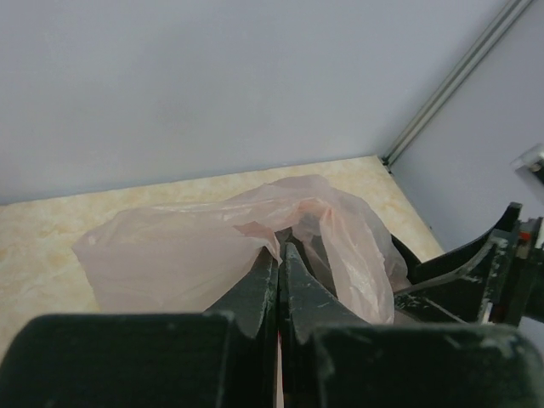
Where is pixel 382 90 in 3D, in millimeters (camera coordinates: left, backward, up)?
(-237, -777, 242)

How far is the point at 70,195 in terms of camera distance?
0.63 m

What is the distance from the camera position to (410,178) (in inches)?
39.28

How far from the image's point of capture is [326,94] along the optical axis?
0.71 meters

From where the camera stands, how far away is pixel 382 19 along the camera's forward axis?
61.1 centimetres

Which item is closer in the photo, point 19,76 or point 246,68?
point 19,76

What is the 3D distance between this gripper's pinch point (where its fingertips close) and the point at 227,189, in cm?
61.4

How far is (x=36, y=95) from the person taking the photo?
472 millimetres

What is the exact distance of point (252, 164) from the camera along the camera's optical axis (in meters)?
0.80

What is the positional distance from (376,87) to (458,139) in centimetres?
26.5

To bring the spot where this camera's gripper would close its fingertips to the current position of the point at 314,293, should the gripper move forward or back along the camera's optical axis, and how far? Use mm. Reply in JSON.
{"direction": "back", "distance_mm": 57}

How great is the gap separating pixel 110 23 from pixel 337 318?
1.576ft

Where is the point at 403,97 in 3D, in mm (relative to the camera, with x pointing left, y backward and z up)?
(-300, -830, 243)

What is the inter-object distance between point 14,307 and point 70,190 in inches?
8.11

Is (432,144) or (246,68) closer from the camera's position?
(246,68)

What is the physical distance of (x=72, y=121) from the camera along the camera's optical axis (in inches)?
20.70

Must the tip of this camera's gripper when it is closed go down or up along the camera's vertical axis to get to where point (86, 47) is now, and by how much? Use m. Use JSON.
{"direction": "up", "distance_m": 0.211}

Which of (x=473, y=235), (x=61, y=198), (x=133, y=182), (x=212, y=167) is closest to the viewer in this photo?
(x=61, y=198)

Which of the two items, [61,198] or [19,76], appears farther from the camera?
[61,198]

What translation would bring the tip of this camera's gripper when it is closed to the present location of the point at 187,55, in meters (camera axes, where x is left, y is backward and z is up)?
(0.122, -0.368, 0.228)

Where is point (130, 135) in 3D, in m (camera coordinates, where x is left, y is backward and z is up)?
(0.226, -0.590, 0.109)

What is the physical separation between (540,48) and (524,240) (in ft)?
2.02

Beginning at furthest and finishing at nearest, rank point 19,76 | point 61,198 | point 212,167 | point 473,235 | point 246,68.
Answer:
1. point 473,235
2. point 212,167
3. point 61,198
4. point 246,68
5. point 19,76

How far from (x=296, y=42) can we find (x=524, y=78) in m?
0.49

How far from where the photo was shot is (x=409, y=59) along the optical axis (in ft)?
2.39

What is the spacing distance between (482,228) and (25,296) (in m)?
0.91

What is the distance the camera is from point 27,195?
0.60 meters
